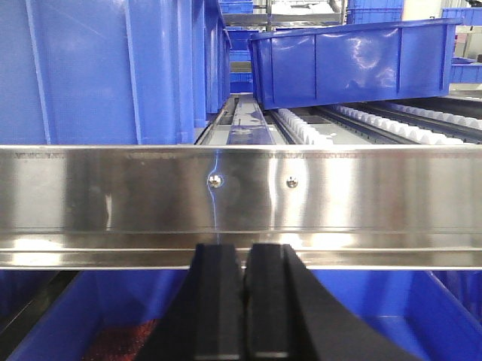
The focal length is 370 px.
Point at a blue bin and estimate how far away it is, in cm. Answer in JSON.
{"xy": [384, 60], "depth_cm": 85.8}
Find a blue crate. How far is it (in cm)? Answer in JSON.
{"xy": [405, 304], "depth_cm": 87.2}
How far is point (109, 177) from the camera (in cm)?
26.7
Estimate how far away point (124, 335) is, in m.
0.821
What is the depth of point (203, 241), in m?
0.277
